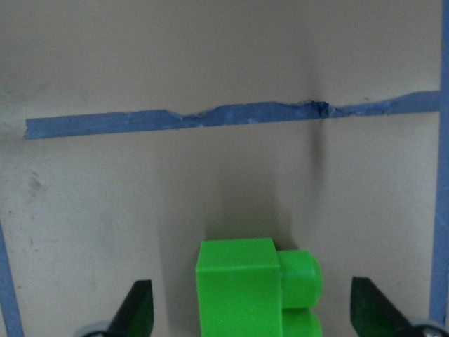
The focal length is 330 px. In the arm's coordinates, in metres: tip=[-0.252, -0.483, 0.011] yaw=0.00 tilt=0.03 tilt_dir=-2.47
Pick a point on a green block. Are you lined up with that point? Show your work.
Green block: pixel (248, 281)
Where the gripper would land: (249, 286)
Gap right in the image: about -0.001 m
Gap up in the image: about 0.009 m
Image right, in the arm's axes = (cos(yaw), sin(yaw)) = (cos(0.00), sin(0.00)) = (1.000, 0.000)
Image up, in the arm's axes = (-sin(yaw), cos(yaw)) = (0.000, 1.000)
Move = gap right * image right + gap up * image up = -0.001 * (1.000, 0.000) + 0.009 * (0.000, 1.000) = (-0.001, 0.009) m
Target = tip + move = (-0.252, -0.483) + (-0.001, 0.009) = (-0.253, -0.474) m
Length of the move = sqrt((-0.001)^2 + 0.009^2) = 0.009 m
Lined up (within 0.02 m)? 0.009 < 0.02, so yes
